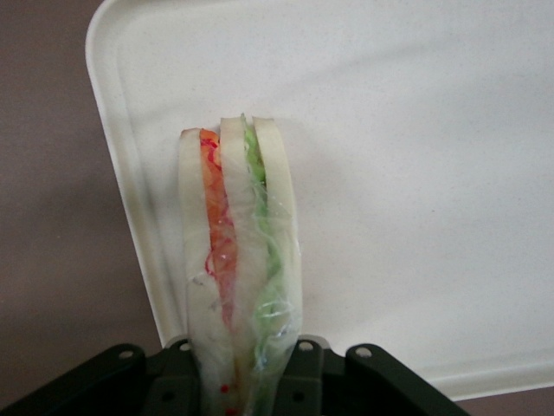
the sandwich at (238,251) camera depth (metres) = 0.12
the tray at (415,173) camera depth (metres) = 0.20
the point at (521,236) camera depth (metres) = 0.21
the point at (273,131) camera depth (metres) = 0.17
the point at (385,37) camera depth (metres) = 0.18
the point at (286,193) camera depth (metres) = 0.14
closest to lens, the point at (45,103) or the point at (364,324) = point at (45,103)
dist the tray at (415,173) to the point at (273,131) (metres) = 0.09
